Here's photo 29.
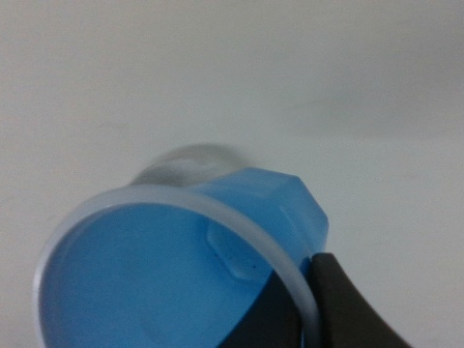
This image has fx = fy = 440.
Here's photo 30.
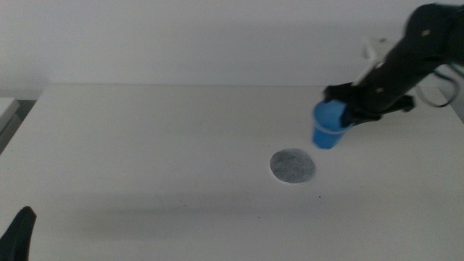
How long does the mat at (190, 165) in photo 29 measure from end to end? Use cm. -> 6.4
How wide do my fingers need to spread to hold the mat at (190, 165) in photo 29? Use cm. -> 2.2
